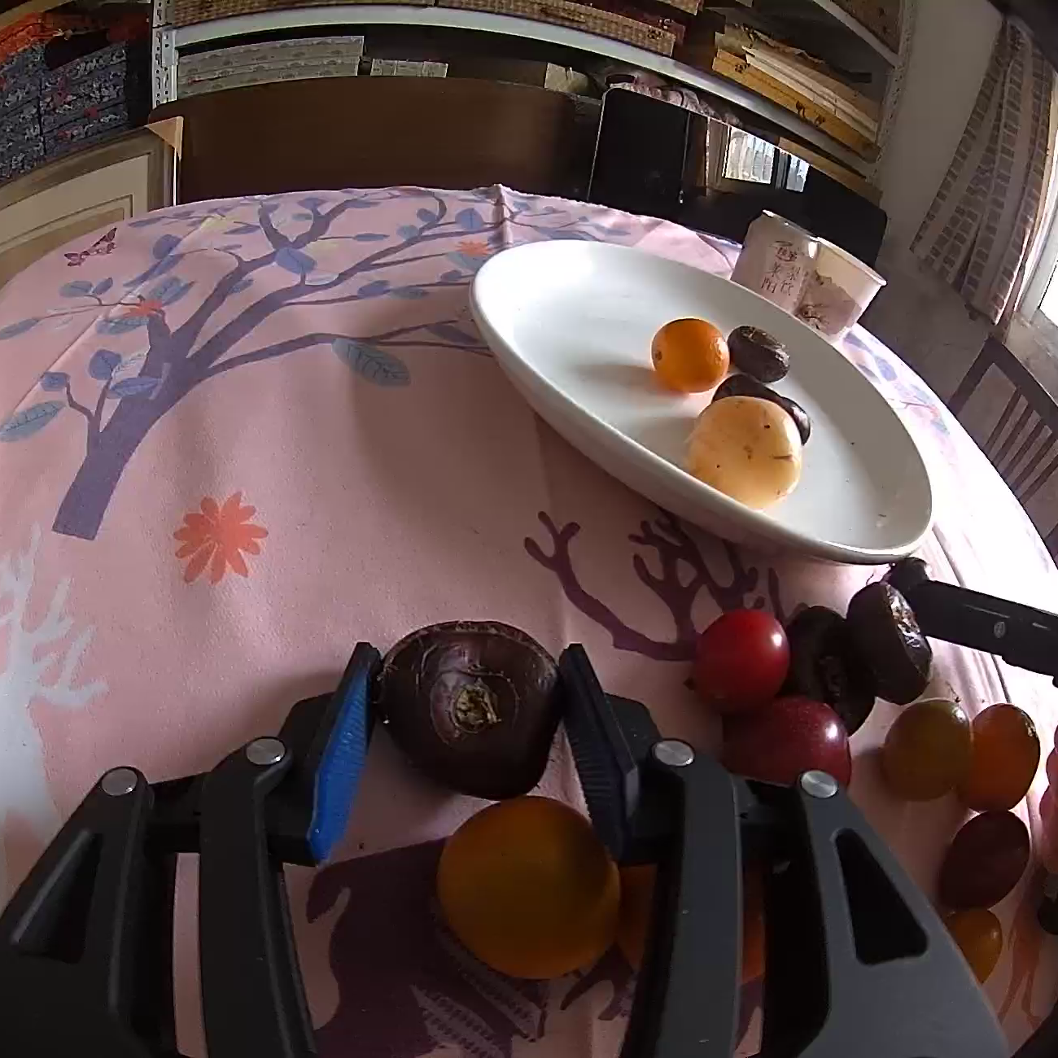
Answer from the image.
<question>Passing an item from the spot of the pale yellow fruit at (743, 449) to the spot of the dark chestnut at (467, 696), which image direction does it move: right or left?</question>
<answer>left</answer>
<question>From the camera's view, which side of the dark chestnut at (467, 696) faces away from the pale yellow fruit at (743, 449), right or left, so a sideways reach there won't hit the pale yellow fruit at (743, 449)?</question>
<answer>left</answer>
